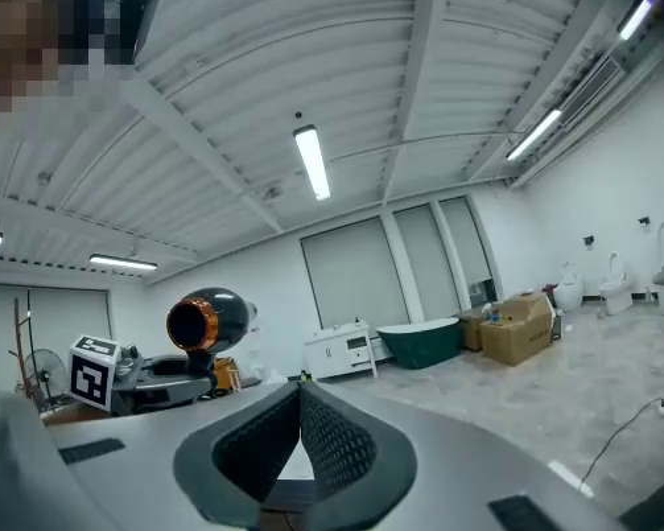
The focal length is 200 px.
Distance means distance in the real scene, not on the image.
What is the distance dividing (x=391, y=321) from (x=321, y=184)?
2.63m

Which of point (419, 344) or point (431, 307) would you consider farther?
point (431, 307)

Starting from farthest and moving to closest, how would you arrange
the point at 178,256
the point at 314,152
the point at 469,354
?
the point at 178,256
the point at 469,354
the point at 314,152

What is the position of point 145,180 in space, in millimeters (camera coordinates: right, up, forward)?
(-1896, 979, 1510)

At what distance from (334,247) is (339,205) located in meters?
0.79

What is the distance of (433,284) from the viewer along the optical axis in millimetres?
3652

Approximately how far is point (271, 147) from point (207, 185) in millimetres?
894

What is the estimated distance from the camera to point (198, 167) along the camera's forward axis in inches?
68.84

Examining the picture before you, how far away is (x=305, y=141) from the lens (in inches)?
62.10

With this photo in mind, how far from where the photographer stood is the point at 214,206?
8.242 ft

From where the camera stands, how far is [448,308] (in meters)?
3.57

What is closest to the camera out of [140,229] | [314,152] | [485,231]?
[314,152]

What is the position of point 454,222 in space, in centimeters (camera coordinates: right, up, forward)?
(252.0, 91.5, 387.3)

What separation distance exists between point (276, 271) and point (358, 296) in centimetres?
163.7

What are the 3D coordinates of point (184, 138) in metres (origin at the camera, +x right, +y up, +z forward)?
(-1.125, 1.069, 1.216)

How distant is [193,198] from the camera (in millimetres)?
2161

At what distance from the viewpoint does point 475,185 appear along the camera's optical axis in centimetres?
383.2

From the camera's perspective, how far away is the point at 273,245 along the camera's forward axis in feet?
12.70

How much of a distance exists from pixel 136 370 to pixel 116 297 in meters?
5.45

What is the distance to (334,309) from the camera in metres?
3.63

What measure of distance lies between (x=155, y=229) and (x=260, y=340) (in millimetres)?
2635

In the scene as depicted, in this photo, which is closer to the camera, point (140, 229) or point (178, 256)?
point (140, 229)

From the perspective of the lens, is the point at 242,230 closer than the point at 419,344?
No
